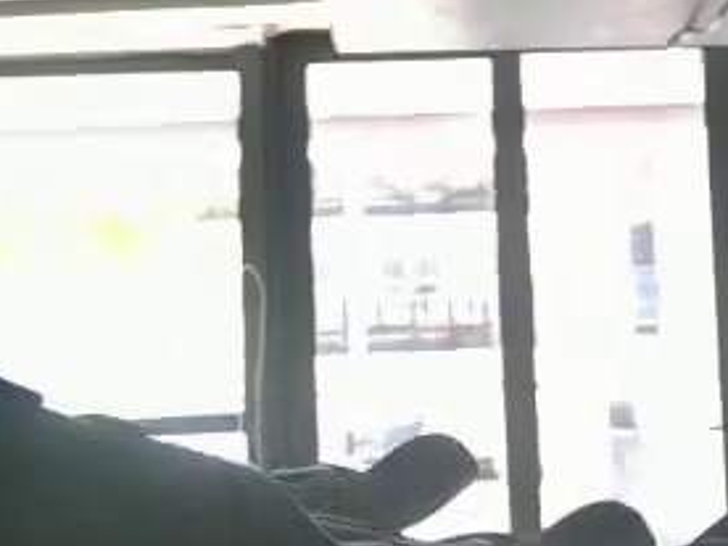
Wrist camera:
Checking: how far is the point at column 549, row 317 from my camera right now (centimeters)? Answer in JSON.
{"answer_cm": 185.4}

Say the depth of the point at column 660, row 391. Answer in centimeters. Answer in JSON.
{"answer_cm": 180.8}

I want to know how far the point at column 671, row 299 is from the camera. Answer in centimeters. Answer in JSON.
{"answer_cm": 181.6}

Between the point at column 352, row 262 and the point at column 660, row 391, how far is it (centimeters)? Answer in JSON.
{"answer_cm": 55.0}

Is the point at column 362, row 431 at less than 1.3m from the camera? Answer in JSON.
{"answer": false}

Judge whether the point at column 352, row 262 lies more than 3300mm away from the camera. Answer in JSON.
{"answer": false}

